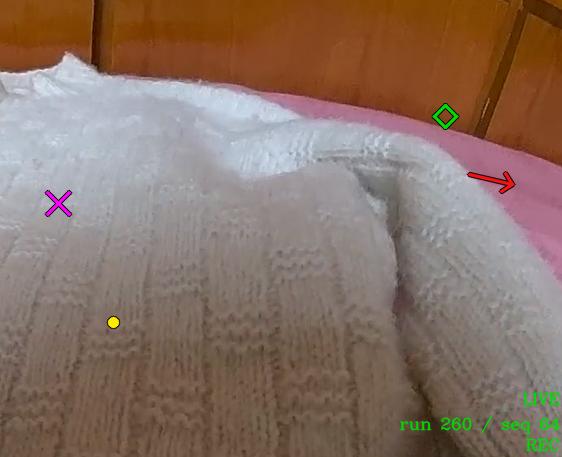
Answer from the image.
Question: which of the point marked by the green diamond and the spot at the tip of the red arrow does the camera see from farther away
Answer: The point marked by the green diamond

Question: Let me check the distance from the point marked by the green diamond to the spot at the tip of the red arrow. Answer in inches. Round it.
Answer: 6 inches

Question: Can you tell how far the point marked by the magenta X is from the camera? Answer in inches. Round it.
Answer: 7 inches

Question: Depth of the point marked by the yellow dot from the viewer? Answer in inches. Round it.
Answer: 5 inches

